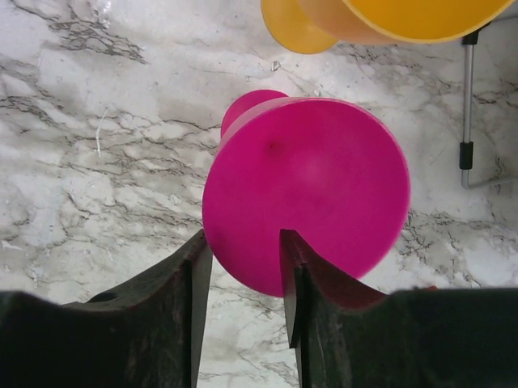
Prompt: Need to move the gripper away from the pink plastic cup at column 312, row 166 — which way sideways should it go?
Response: left

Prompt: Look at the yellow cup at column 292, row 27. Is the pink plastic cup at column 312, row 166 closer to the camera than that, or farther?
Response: closer

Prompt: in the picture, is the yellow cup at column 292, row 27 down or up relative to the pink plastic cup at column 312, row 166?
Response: up

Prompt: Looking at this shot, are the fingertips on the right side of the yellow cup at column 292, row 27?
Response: nope

